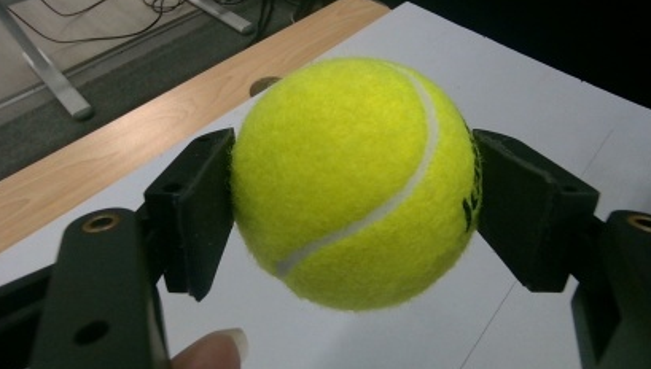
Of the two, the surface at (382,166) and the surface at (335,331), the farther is the surface at (335,331).
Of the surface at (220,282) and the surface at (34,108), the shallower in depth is the surface at (220,282).
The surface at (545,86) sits 39.1 centimeters from the camera.
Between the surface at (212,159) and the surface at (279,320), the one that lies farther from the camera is the surface at (279,320).
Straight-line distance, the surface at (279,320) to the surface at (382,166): 19.3 centimeters.
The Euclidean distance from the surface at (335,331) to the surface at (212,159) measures 18.3 centimeters.
